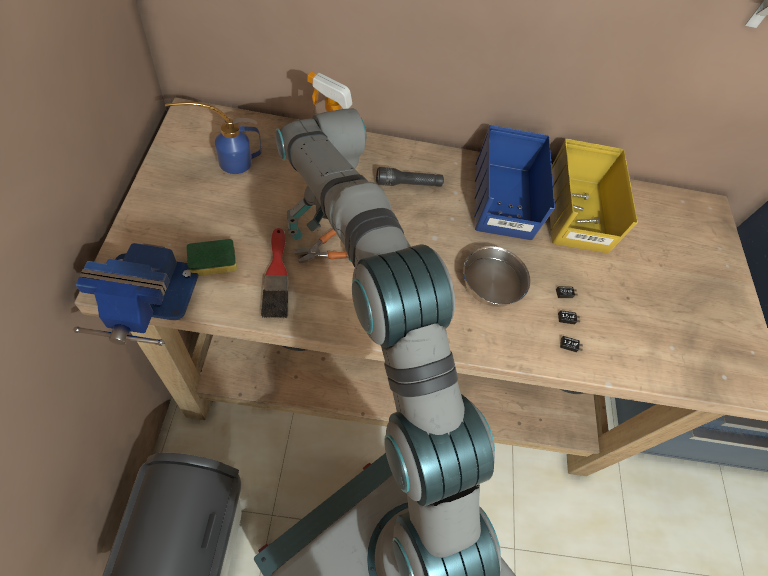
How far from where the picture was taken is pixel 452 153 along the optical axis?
1372mm

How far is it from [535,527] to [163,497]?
1202mm

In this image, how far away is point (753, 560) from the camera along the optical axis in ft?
5.897

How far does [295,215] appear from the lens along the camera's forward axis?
3.509ft

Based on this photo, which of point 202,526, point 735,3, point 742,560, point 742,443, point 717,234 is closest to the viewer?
point 735,3

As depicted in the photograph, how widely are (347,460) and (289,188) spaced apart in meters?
1.001

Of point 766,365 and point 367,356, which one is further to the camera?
point 766,365

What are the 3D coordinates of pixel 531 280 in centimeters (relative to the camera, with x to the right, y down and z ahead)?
(33.7, -1.7, 119.4)

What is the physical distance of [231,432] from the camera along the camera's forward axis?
179.1 centimetres

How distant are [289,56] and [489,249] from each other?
0.643m

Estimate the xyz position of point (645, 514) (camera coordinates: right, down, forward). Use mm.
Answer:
(917, 794, 1830)

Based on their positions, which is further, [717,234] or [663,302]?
[717,234]

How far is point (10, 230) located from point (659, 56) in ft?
4.236

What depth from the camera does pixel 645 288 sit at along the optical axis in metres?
1.225

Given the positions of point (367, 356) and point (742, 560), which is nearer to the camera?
point (367, 356)

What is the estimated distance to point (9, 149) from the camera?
0.823 metres

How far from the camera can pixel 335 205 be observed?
25.63 inches

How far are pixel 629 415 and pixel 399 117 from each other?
4.545 feet

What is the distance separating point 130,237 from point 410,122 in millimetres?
721

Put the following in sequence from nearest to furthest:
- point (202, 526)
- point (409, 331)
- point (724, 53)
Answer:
point (409, 331) → point (724, 53) → point (202, 526)

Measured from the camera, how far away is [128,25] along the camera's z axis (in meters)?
1.123

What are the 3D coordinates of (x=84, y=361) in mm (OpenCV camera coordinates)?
(-672, 165, 1171)

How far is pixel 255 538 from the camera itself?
163.6cm
